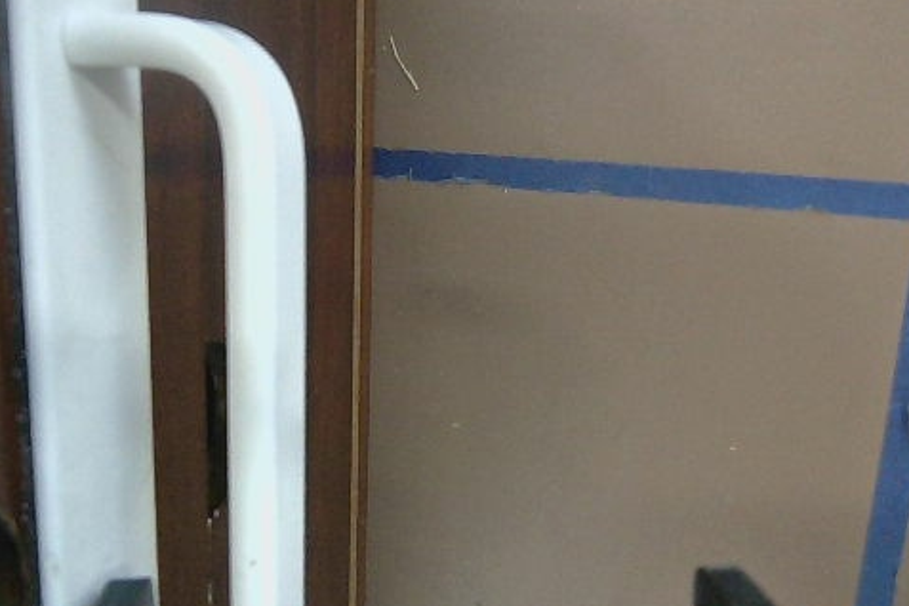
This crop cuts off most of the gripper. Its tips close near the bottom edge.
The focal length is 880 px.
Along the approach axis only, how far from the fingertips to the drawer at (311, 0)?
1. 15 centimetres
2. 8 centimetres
2
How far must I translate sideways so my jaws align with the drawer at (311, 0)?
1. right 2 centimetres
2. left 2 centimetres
2
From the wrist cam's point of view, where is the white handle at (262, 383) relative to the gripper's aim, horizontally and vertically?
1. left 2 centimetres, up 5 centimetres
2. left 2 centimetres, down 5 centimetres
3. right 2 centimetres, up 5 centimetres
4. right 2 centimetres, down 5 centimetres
1
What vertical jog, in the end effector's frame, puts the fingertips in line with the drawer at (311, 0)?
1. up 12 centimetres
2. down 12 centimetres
1
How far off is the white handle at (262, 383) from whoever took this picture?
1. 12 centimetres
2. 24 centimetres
1
